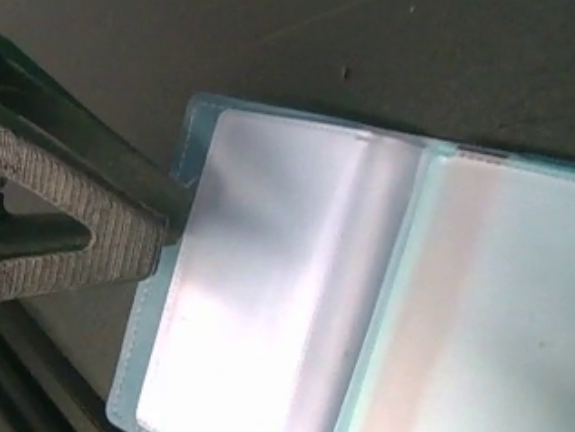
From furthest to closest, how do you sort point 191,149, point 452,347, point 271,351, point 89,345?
point 89,345, point 191,149, point 271,351, point 452,347

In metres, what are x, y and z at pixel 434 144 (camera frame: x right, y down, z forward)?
(0.034, -0.017, 0.168)

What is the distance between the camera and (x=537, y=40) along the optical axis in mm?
167

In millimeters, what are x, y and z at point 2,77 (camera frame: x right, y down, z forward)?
(-75, -36, 186)

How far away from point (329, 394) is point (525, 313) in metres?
0.05

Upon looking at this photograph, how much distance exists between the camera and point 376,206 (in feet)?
0.57

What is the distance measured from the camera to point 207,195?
20.6 cm

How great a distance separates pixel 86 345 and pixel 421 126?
0.14 m

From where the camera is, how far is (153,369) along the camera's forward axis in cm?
20.7

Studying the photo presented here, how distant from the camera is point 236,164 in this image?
0.662ft

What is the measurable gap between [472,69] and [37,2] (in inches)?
8.15

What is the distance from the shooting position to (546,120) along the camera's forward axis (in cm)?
16.2

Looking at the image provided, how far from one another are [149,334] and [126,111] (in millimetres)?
86

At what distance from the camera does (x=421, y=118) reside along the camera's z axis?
18.2cm

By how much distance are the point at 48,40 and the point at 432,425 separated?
0.738ft

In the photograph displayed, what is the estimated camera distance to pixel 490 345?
150mm

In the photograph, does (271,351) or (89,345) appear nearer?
(271,351)

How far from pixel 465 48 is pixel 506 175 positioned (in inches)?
1.59

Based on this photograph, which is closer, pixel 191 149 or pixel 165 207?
pixel 165 207

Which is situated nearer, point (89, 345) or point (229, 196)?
point (229, 196)

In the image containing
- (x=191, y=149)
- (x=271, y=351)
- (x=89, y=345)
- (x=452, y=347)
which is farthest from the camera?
(x=89, y=345)

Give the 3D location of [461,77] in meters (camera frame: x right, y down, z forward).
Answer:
(0.043, -0.034, 0.177)

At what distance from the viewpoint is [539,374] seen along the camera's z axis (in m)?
0.14
